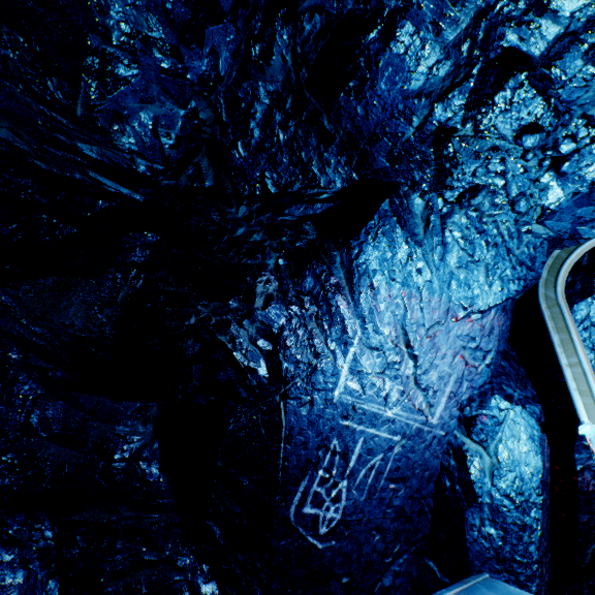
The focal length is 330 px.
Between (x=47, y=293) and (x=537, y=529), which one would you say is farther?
(x=537, y=529)

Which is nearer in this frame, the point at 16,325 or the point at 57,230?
the point at 16,325

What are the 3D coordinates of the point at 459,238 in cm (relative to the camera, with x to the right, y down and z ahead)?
(153, -56, 311)

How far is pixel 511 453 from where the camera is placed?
3264 millimetres

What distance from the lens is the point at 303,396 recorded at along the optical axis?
9.45 feet

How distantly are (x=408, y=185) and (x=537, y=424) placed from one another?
277 cm

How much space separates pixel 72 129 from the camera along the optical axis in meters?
1.54

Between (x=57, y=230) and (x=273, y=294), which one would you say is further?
(x=57, y=230)

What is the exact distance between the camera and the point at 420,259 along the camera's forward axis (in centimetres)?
308

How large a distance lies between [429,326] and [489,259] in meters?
0.87

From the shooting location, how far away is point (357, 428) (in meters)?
3.09

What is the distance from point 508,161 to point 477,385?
7.35 ft

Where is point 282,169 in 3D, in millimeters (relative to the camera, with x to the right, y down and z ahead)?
(-131, -1148, 2987)

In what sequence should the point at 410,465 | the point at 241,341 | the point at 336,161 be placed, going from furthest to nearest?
the point at 410,465 > the point at 336,161 > the point at 241,341

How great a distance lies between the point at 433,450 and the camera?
134 inches

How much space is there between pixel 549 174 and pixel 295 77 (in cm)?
231

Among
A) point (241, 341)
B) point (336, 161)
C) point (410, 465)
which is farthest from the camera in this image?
point (410, 465)

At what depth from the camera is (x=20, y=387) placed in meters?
2.98

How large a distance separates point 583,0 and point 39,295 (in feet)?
14.4

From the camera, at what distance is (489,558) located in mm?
3113

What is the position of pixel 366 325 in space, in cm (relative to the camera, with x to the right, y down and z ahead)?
(63, 26, 300)

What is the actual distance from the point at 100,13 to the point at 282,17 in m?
1.62

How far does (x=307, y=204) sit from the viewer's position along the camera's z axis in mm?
3033
